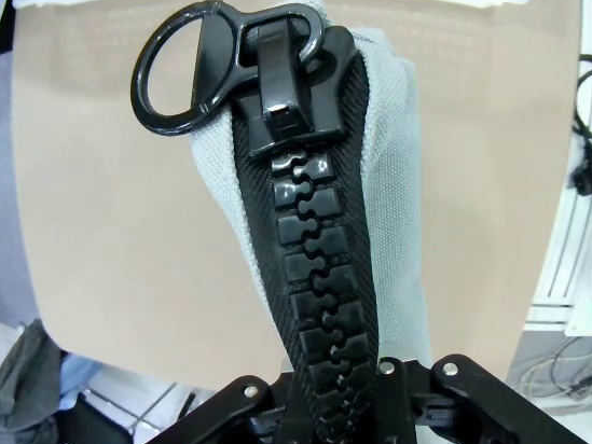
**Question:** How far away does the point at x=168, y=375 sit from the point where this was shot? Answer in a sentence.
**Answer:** The point at x=168, y=375 lies at roughly 44.2 centimetres from the camera.

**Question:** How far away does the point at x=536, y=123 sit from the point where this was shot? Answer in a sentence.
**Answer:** The point at x=536, y=123 lies at roughly 29.7 centimetres from the camera.

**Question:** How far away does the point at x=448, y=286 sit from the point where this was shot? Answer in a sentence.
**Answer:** The point at x=448, y=286 lies at roughly 35.7 centimetres from the camera.

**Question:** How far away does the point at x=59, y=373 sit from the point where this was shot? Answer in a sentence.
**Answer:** The point at x=59, y=373 lies at roughly 129.3 centimetres from the camera.

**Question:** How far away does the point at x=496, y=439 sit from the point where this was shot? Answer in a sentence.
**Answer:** The point at x=496, y=439 lies at roughly 7.5 centimetres from the camera.

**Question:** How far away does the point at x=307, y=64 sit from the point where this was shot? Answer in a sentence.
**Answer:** The point at x=307, y=64 lies at roughly 8.5 centimetres from the camera.

